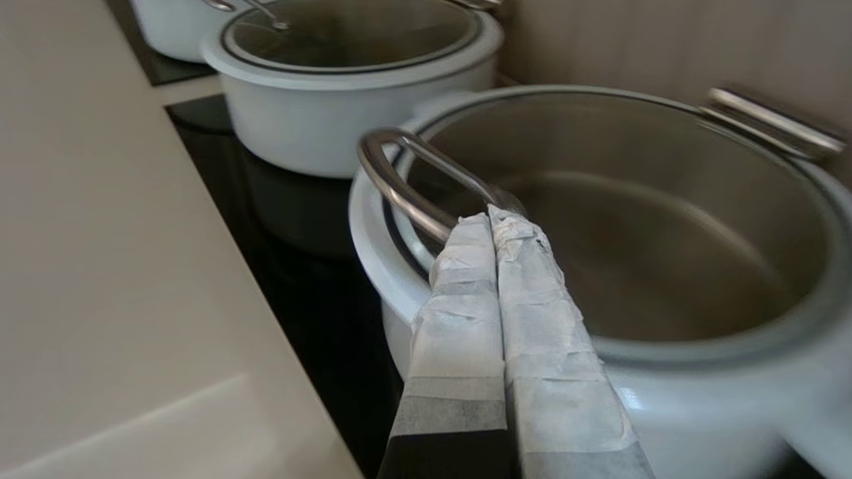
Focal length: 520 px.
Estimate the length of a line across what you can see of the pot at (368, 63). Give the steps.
Real size ≈ 33.2 cm
Edges: (233, 122), (488, 13)
Size in pixels = √((488 - 233)² + (122 - 13)²) = 277 px
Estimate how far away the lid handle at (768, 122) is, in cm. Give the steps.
Real size ≈ 11.1 cm
Edges: (708, 98), (839, 152)
Size in pixels = √((839 - 708)² + (152 - 98)²) = 142 px
Distance = focal length · real size / size in pixels = 520 · 11.1 / 142 = 40.6 cm
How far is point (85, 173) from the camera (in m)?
0.58
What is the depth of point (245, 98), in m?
0.54
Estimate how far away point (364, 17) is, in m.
0.71
